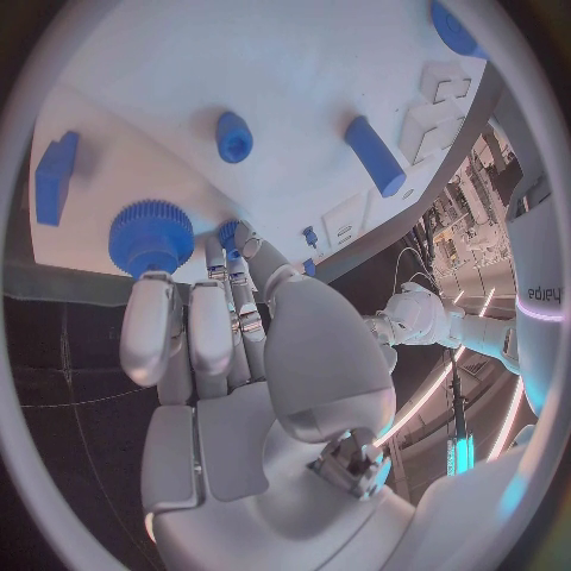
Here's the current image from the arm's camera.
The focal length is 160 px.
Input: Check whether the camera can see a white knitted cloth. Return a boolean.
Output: false
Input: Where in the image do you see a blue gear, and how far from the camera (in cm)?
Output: (151, 234), 7.8 centimetres
